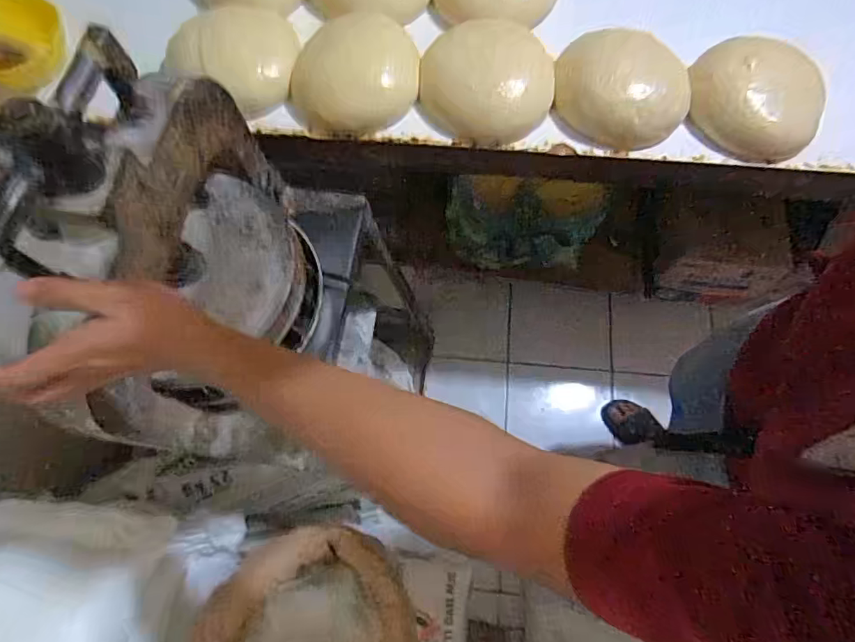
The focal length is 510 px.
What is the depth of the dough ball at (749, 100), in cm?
75.6
